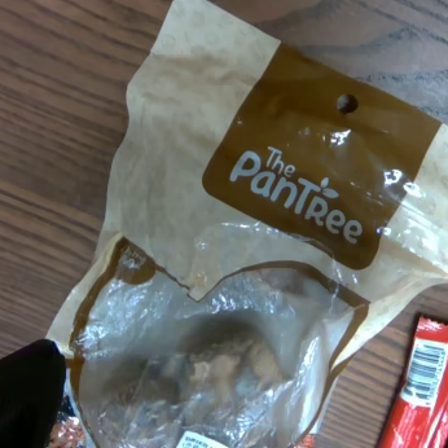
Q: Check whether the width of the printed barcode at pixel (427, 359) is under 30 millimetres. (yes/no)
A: Yes.
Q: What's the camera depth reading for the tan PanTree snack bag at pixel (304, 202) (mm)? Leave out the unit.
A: 154
